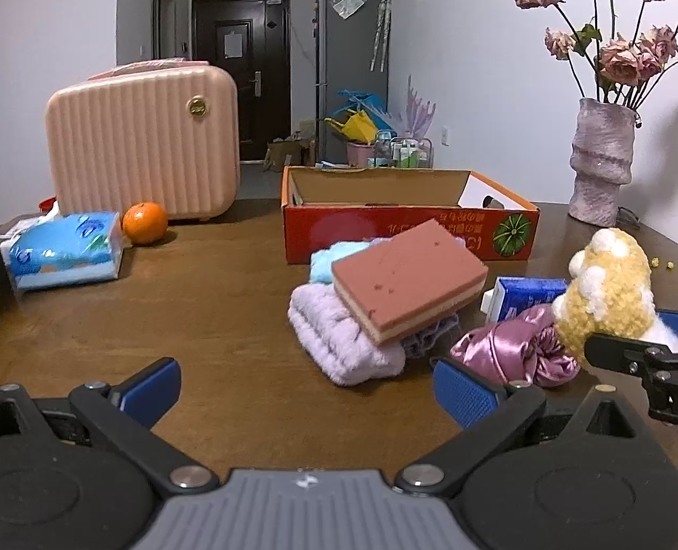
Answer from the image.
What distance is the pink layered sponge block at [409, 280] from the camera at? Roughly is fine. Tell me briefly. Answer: Somewhere near 28 centimeters.
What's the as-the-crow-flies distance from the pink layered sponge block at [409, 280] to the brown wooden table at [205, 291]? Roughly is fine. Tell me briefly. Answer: My estimate is 22 centimeters.
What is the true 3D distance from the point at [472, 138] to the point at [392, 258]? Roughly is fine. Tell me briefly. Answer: Just about 157 centimeters.
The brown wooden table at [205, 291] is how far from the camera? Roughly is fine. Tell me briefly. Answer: About 40 centimeters from the camera.
